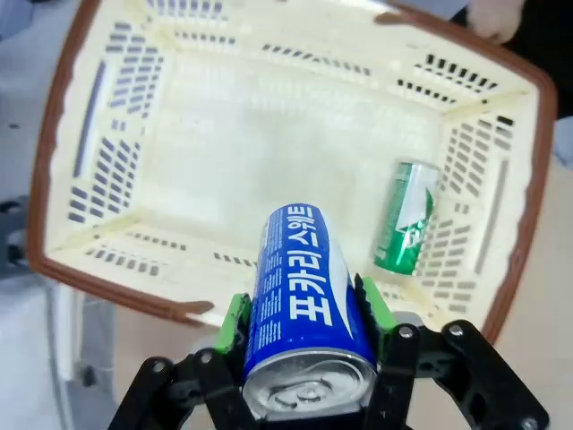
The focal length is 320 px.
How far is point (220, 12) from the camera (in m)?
0.241
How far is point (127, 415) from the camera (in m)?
0.079
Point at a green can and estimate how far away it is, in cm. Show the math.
Location: (408, 219)
Opposite edges: (387, 211), (427, 223)
Apparent span = sqrt((427 - 387)^2 + (223 - 211)^2) = 42 px
Physical span: about 4.9 cm
Distance = focal length * physical span / apparent span = 320 * 4.9 / 42 = 37.3 cm
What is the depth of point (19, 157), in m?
1.108
